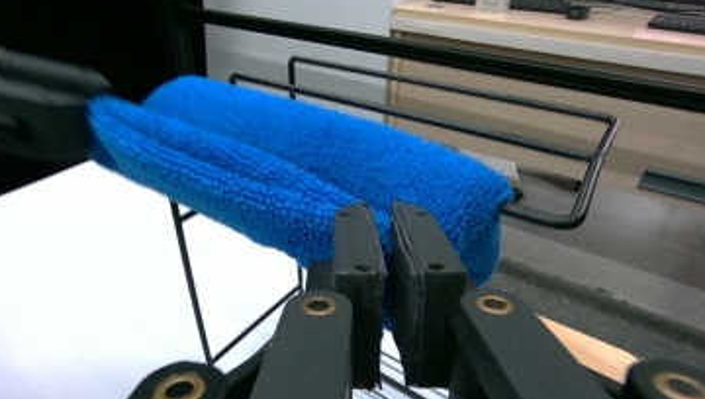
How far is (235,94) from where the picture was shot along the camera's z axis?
173 mm

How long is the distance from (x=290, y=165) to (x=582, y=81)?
0.932 m

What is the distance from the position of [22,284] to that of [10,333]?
73mm

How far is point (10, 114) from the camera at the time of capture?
14.0 cm

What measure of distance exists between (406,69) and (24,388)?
1351mm

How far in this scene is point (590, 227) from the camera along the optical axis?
5.432ft

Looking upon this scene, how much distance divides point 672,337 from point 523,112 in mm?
769

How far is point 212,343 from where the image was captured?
0.398 m

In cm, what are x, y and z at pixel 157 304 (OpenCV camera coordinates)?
(-20.4, 11.0, 43.6)

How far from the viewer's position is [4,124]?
0.463 feet

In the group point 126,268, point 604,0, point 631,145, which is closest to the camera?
point 126,268

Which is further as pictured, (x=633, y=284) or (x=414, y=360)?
(x=633, y=284)

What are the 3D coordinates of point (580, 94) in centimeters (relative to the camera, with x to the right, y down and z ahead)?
(63.7, -29.2, 120.5)

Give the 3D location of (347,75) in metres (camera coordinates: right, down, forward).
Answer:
(-0.019, -0.454, 1.565)

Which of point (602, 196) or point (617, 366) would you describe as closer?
point (617, 366)

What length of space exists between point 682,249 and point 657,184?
54.7 centimetres

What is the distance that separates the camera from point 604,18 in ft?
4.191

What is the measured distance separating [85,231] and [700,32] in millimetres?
1453

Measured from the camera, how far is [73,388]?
0.352 meters

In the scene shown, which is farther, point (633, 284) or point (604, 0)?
point (604, 0)

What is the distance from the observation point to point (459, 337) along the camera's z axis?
0.069 meters

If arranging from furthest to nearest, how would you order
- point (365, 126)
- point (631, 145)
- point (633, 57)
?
point (631, 145)
point (633, 57)
point (365, 126)

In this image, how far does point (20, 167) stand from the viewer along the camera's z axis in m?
1.402
